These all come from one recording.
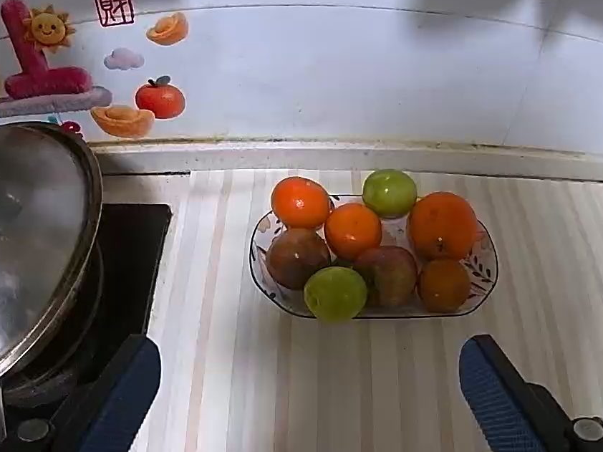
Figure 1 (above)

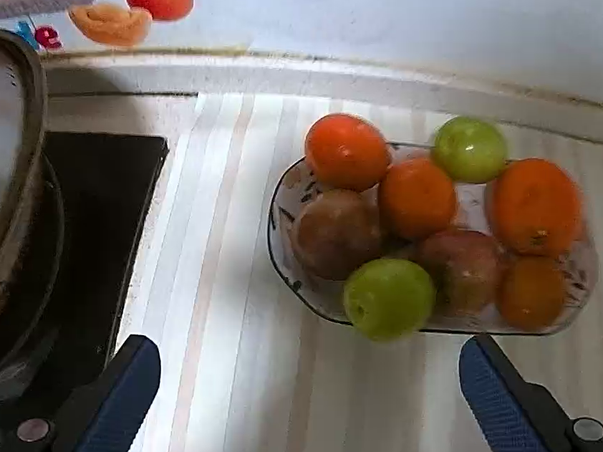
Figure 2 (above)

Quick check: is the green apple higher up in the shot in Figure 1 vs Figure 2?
yes

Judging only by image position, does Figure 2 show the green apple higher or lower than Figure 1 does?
lower

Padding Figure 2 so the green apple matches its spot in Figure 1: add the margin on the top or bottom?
bottom

